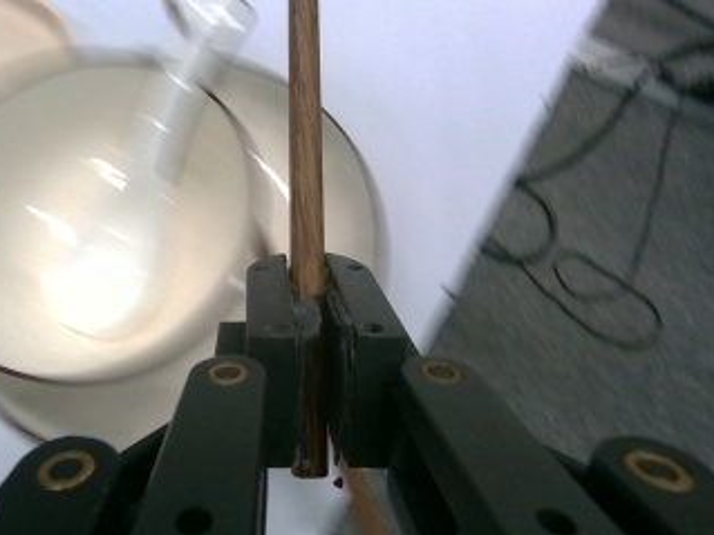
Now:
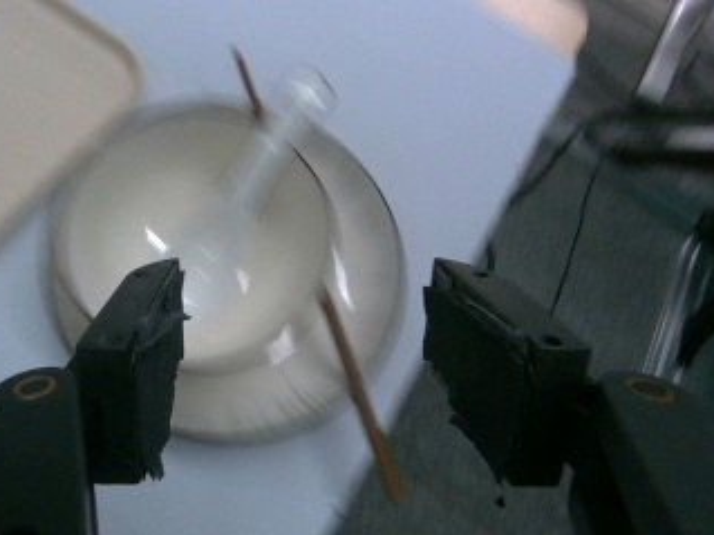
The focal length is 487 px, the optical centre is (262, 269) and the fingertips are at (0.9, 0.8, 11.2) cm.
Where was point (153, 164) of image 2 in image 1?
[42, 130]
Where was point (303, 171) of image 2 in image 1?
[216, 111]
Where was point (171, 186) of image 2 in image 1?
[70, 155]
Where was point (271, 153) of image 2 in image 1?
[180, 94]
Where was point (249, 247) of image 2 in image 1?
[172, 219]
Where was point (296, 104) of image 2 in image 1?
[201, 29]
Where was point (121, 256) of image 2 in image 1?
[22, 245]
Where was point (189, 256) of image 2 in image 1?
[102, 240]
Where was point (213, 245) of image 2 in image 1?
[129, 224]
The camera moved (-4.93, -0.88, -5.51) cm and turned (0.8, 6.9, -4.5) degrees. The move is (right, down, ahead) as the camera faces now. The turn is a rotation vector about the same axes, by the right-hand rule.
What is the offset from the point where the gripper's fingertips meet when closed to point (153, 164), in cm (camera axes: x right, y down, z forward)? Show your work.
Match in image 1: (42, 130)
Lens distortion: small
Corrected for the turn = (42, 130) rotated by (-0.8, -6.9, 4.5) degrees = (-19, 109)
Disparity in x = -19 - 153 = -172 px
Pixels from centre = -19 - 262 = -281 px
Depth = (focal length × move right - pixels from centre × move ahead) / disparity = (487 × (-4.93) - (-281) × (-5.51)) / (-172) = (-2400.91 - 1548.31) / (-172) = -3949.22 / (-172) = 23.0 cm
Right of the camera = (x - centre x) × depth / focal length = (153 - 262) × 23.0 / 487 = -5.1 cm
Down from the camera = (y - centre y) × depth / focal length = (164 - 269) × 23.0 / 487 = -5.0 cm
From the fingertips = (right, down, depth) - fingertips = (-5.1, -5.0, 23.0) - (0.9, 0.8, 11.2) = (-6.0, -5.8, 11.8) cm
Between the fingers? no
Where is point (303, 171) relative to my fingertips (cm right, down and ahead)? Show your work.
Match in image 1: (216, 111)
Lens distortion: small
Corrected for the turn = (216, 111) rotated by (-0.8, -6.9, 4.5) degrees = (169, 110)
Disparity in x = 169 - 303 = -134 px
Pixels from centre = 169 - 262 = -93 px
Depth = (focal length × move right - pixels from centre × move ahead) / disparity = (487 × (-4.93) - (-93) × (-5.51)) / (-134) = (-2400.91 - 512.43) / (-134) = -2913.34 / (-134) = 21.7 cm
Right of the camera = (x - centre x) × depth / focal length = (303 - 262) × 21.7 / 487 = 1.8 cm
Down from the camera = (y - centre y) × depth / focal length = (171 - 269) × 21.7 / 487 = -4.4 cm
From the fingertips = (right, down, depth) - fingertips = (1.8, -4.4, 21.7) - (0.9, 0.8, 11.2) = (0.9, -5.2, 10.5) cm
Between the fingers? no
